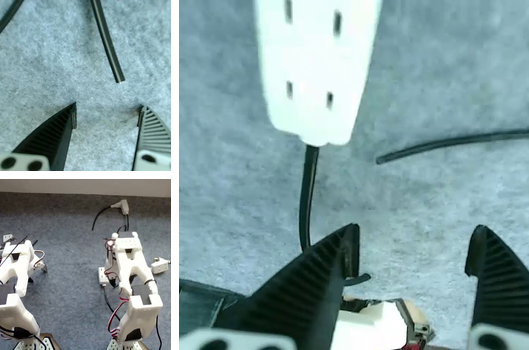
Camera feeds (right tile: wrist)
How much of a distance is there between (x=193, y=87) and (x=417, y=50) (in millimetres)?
79

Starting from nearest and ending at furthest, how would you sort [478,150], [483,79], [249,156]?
[483,79] < [478,150] < [249,156]

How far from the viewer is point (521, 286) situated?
86 mm

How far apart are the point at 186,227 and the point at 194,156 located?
7.5cm

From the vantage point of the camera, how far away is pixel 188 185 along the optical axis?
6.77 inches

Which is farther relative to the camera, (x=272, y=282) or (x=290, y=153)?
(x=290, y=153)

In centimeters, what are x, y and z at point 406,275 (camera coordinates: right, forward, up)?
(3.5, 21.5, -6.7)

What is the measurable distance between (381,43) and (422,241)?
0.385 feet

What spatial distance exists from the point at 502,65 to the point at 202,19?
8.8cm

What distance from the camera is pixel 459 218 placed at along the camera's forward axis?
158mm

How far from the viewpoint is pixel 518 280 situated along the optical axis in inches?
3.48

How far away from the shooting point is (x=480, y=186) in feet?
0.449

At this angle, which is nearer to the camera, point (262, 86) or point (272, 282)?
point (272, 282)

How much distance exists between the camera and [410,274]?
0.212 metres

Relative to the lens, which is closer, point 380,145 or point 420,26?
point 420,26

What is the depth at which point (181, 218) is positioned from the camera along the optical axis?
7.91 inches

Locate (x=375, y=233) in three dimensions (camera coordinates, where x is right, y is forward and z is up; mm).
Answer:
(11, 181, -32)

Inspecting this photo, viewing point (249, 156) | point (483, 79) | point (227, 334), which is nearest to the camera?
point (227, 334)

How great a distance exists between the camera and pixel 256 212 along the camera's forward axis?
18.3 centimetres

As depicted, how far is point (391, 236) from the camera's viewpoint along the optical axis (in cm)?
18.1

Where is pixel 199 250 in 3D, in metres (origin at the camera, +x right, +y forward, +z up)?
(-0.104, 0.234, -0.051)

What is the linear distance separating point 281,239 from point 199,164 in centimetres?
6.9

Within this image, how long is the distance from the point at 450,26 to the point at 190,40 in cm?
7.8
